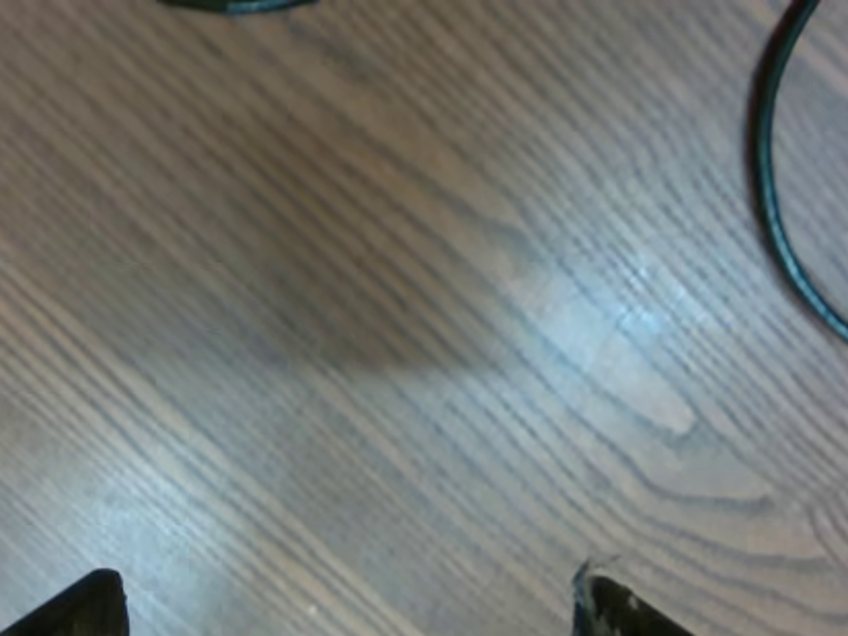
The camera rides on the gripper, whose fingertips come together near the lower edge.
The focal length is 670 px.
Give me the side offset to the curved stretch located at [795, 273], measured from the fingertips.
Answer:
132 mm right.
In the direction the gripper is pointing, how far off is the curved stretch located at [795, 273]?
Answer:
About 119 mm.
